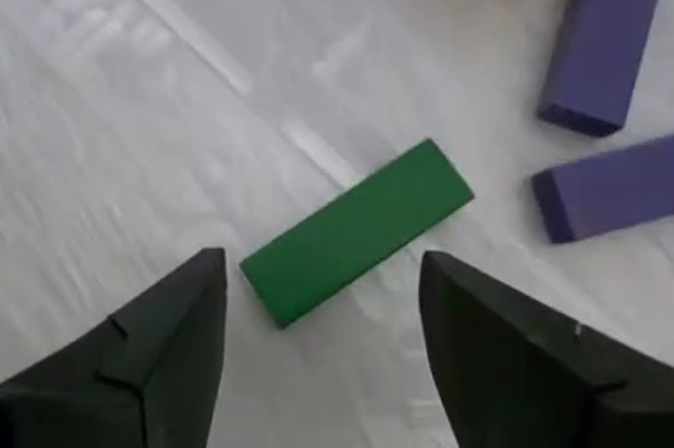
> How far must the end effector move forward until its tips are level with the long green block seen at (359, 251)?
65 mm
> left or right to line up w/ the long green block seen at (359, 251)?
right
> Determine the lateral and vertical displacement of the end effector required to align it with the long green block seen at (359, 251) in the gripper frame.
right: 18 mm; down: 28 mm
